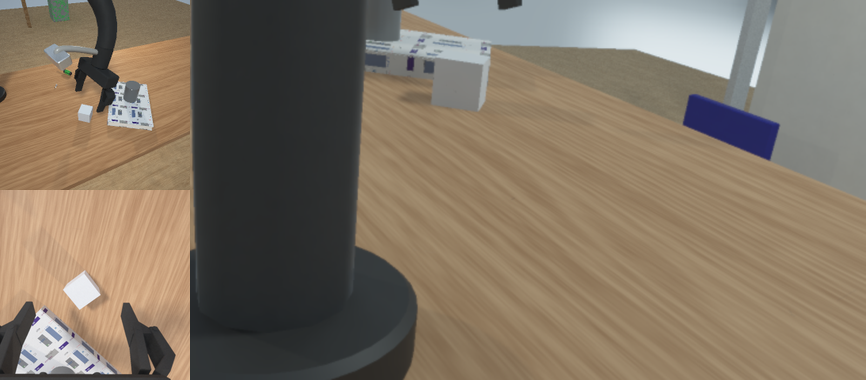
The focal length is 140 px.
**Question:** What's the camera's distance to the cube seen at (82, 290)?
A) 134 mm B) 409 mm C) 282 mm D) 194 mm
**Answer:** D)

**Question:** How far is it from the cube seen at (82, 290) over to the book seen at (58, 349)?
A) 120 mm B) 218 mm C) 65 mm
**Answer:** A)

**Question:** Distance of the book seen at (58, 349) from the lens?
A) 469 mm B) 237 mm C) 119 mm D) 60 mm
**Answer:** B)

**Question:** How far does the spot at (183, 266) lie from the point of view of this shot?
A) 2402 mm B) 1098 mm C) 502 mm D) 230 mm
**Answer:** D)

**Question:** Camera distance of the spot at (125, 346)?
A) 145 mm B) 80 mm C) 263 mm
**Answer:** C)

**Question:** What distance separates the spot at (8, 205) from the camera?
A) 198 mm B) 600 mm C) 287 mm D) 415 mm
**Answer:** A)

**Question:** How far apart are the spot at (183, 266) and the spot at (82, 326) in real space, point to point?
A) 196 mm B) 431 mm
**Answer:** A)

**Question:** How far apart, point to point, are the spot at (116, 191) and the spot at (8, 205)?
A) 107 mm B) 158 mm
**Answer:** B)

